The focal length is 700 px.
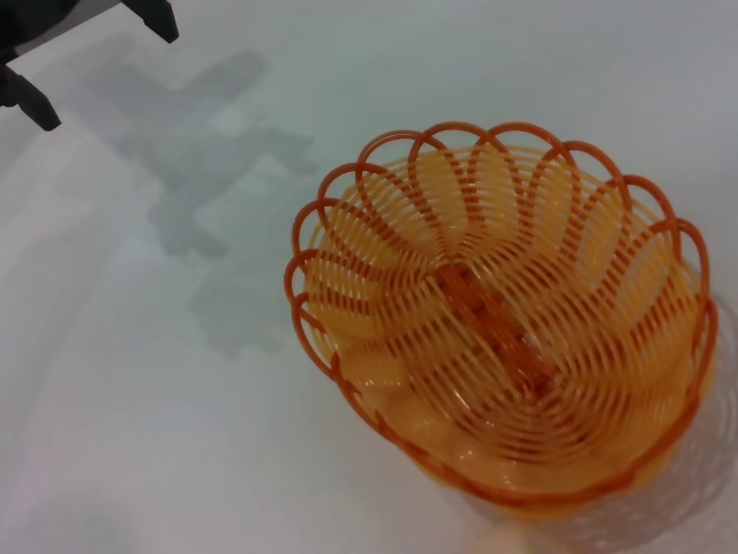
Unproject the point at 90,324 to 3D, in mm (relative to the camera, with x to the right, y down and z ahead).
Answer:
(-156, 25, 383)

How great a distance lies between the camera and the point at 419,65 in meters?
0.46

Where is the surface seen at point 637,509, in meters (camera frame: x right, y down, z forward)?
(0.090, 0.080, 0.244)

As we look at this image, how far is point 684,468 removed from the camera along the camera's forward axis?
0.818 feet

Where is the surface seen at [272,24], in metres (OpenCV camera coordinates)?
(-0.082, -0.200, 0.554)

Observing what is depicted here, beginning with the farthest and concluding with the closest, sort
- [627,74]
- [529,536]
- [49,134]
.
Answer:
[49,134], [627,74], [529,536]

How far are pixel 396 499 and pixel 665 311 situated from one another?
122 millimetres

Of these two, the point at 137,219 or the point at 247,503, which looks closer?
the point at 247,503

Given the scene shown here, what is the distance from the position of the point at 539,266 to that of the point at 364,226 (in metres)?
0.08

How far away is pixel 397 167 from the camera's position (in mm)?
304

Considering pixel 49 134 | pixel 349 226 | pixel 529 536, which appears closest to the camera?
pixel 529 536

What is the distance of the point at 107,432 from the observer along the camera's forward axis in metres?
0.33

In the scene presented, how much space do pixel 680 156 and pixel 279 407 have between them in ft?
0.75

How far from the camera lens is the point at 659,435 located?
223 mm

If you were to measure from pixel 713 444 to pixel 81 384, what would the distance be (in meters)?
0.29

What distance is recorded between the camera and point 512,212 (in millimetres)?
302

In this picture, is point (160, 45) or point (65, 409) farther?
point (160, 45)

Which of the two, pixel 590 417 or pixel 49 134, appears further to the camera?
pixel 49 134

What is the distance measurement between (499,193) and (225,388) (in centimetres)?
15.5

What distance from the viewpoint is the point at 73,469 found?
322mm

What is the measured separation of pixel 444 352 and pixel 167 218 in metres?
0.22

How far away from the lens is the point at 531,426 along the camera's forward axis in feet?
0.87

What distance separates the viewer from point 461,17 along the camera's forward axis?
1.593 ft
